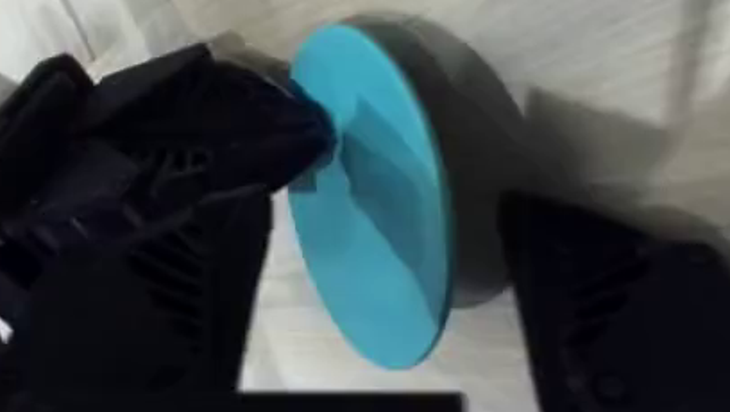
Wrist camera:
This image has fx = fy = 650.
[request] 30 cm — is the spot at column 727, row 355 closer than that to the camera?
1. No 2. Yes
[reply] 2. Yes
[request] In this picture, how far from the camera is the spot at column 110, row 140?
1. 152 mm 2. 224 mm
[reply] 2. 224 mm
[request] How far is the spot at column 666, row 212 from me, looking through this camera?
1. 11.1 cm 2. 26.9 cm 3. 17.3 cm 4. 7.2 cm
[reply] 3. 17.3 cm
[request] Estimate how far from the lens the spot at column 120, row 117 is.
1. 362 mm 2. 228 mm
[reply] 2. 228 mm
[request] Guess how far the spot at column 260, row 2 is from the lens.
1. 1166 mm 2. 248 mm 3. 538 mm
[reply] 2. 248 mm
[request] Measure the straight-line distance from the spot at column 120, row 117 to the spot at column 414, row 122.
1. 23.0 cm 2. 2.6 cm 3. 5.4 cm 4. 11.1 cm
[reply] 4. 11.1 cm
